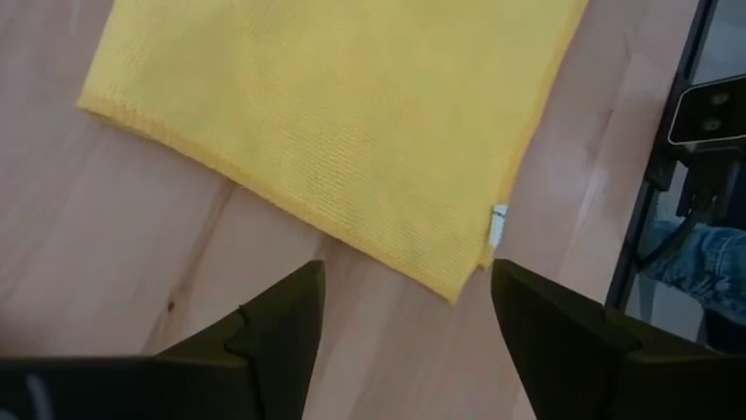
Along the viewing direction, how far away is the yellow towel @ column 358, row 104, in mm? Answer: 175mm.
Tell me how much farther the gripper must advance to line up with the small white tag. Report lengths in mm. Answer: 95mm.
Please give the horizontal and the vertical move that line up the jaws with the yellow towel. Report lengths in mm. Answer: 19mm left, then 43mm up.
